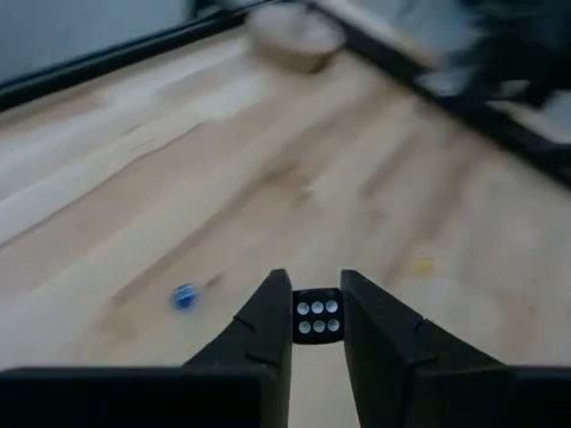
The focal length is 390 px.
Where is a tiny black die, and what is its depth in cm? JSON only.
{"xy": [314, 315], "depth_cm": 10.0}
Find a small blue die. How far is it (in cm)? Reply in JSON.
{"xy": [182, 296], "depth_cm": 30.7}
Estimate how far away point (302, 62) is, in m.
0.56
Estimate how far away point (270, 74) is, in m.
0.55
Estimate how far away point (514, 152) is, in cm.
58.9
